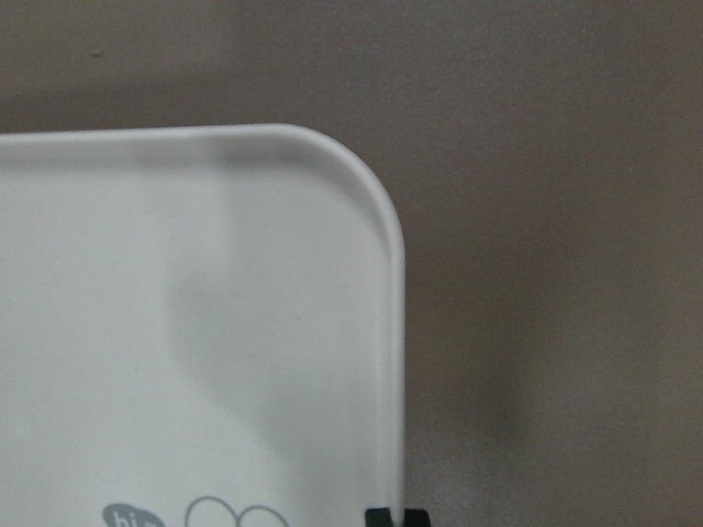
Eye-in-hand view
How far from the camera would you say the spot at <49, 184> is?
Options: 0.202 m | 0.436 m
0.202 m
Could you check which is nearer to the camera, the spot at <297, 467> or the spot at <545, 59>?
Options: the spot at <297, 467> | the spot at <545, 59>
the spot at <545, 59>
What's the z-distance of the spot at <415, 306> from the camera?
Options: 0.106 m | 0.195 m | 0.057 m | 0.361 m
0.195 m
